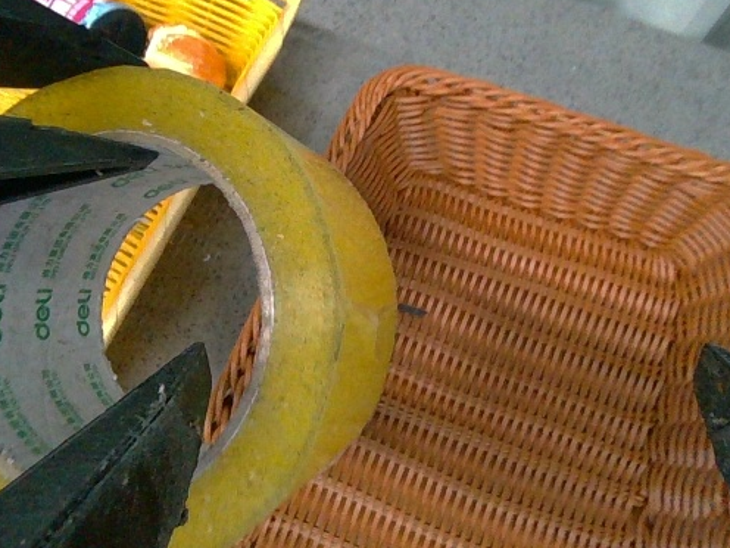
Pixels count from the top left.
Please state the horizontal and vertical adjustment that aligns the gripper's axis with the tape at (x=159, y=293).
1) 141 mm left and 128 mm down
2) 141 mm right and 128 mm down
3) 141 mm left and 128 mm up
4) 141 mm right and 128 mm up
1)

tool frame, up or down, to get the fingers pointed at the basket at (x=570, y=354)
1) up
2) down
2)

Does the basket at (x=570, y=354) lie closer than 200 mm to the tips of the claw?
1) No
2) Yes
1)

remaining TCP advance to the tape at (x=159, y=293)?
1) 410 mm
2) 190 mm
2)

